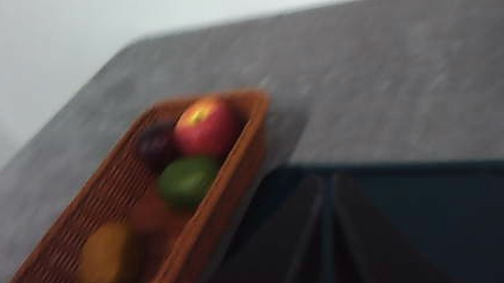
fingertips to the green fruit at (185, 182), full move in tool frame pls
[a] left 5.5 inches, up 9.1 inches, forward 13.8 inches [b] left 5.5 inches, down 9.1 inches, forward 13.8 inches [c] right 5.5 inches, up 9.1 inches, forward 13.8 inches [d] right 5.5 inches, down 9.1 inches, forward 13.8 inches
b
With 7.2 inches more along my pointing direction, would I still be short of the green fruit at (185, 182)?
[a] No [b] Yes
b
